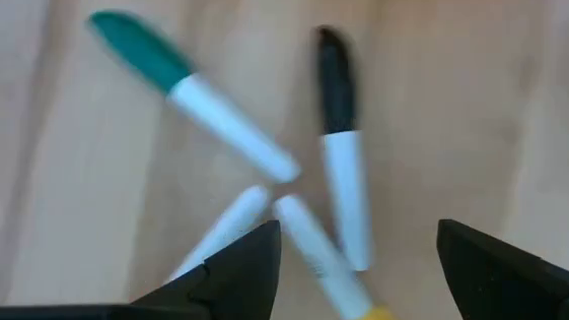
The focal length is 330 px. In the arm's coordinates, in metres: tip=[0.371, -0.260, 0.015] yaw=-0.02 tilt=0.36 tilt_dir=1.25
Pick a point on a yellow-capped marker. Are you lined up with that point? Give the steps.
Yellow-capped marker: at (334, 288)
Going straight down, the gripper lands at: (350, 226)
Offset right in the picture ≈ -0.007 m
Offset up in the picture ≈ -0.021 m
Picture right, in the arm's axes = (cos(yaw), sin(yaw)) = (cos(-0.02), sin(-0.02)) = (1.000, -0.020)
Picture up, in the arm's axes = (-sin(yaw), cos(yaw)) = (0.020, 1.000)
Move = offset right × picture right + offset up × picture up = -0.007 × (1.000, -0.020) + (-0.021) × (0.020, 1.000) = (-0.007, -0.021) m
Target = tip + move = (0.371, -0.260) + (-0.007, -0.021) = (0.364, -0.281) m
Length of the move = √((-0.007)² + (-0.021)²) = 0.022 m
Lined up (within 0.02 m)? 0.022 ≥ 0.02, so no
